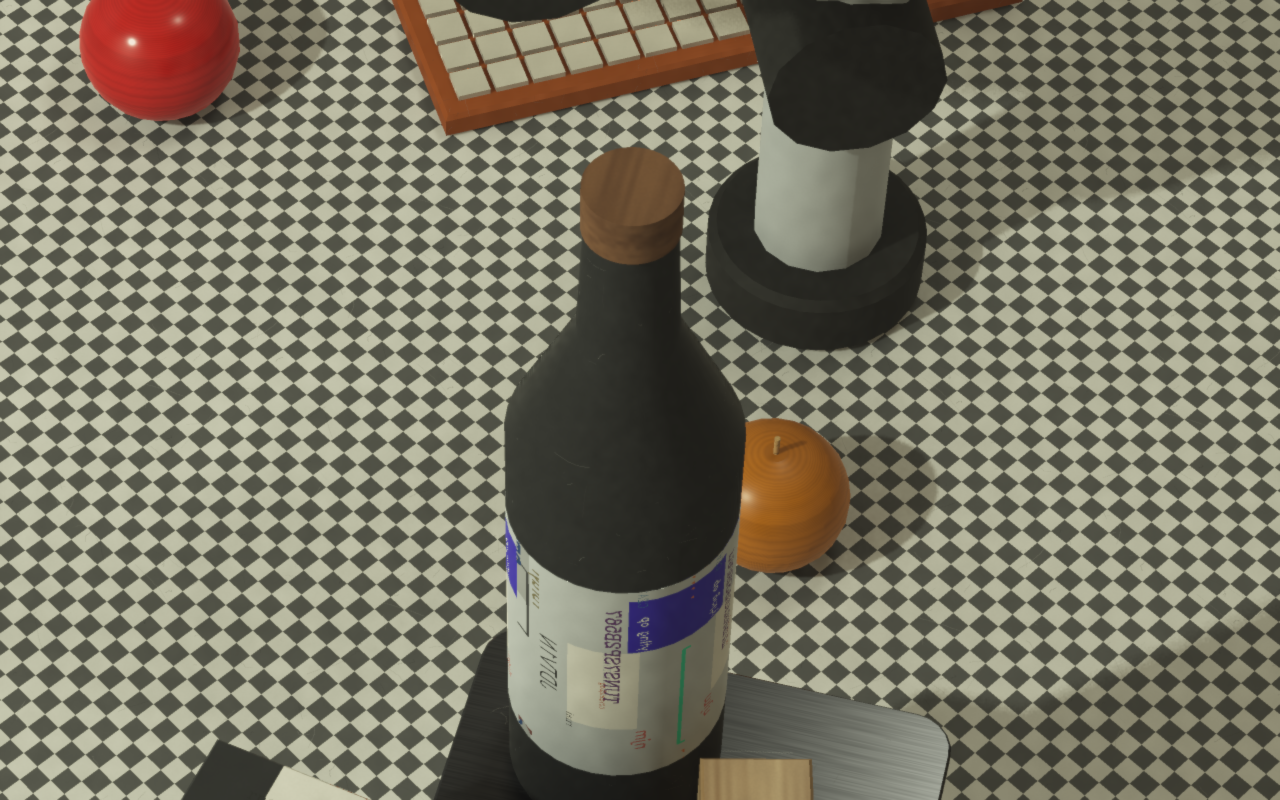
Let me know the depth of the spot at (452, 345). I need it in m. 1.5
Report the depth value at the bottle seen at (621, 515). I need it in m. 1.0
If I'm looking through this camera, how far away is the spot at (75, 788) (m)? 1.4
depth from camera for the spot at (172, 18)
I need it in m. 1.6
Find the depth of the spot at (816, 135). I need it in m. 1.4
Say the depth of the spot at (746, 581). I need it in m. 1.5
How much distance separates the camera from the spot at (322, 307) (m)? 1.5
